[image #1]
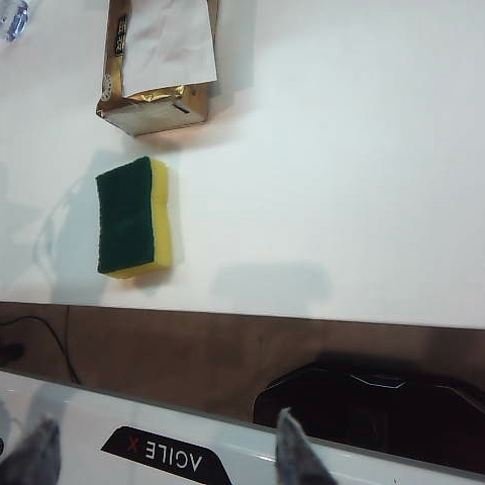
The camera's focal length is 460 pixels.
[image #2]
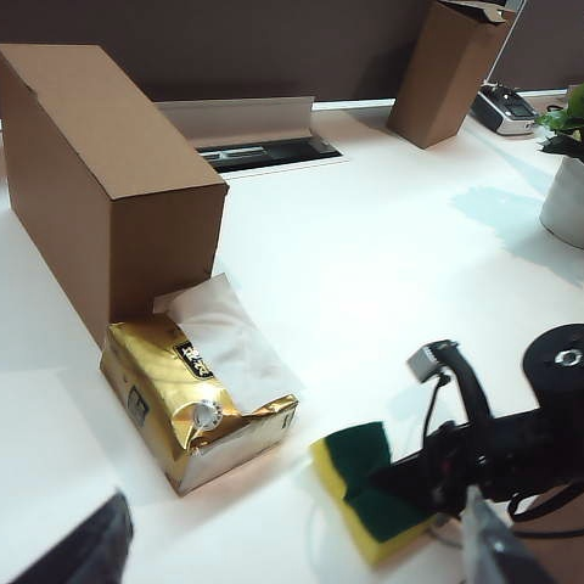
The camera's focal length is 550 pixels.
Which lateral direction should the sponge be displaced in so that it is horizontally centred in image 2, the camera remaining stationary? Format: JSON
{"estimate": "left"}

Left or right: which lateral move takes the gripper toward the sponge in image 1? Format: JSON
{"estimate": "left"}

